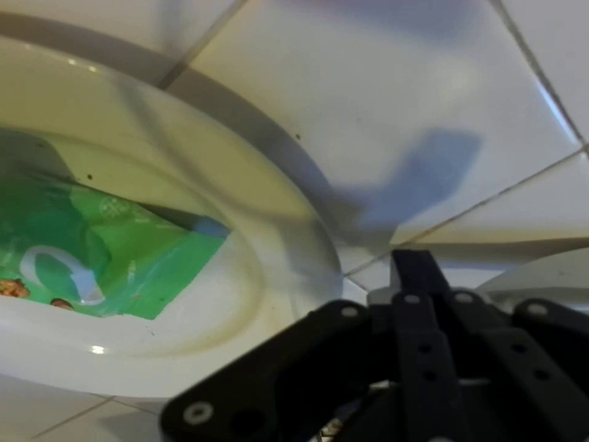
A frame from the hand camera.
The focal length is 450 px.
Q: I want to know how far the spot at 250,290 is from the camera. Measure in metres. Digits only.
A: 0.197
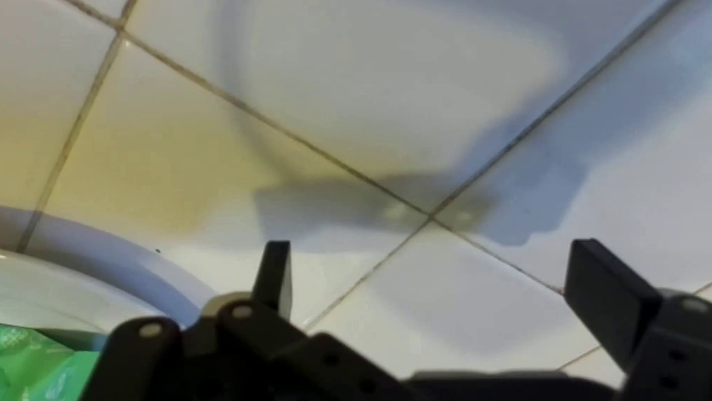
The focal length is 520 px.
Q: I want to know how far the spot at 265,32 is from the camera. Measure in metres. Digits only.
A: 0.133
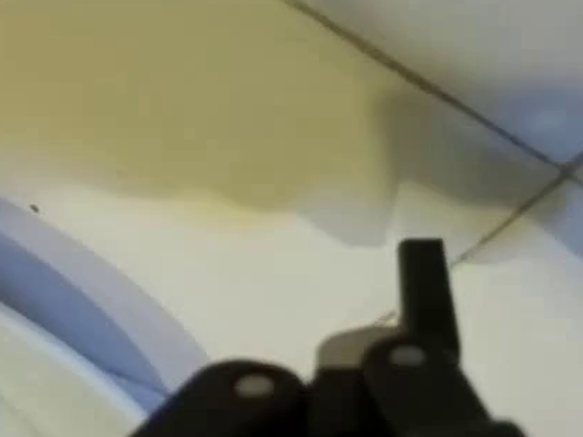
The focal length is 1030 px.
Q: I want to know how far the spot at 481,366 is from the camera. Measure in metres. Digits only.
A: 0.215
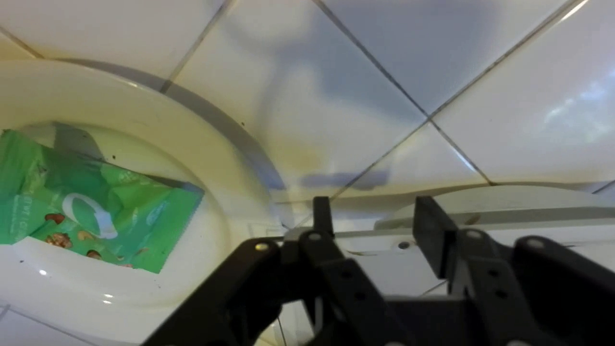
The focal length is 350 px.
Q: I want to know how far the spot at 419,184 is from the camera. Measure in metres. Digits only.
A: 0.206
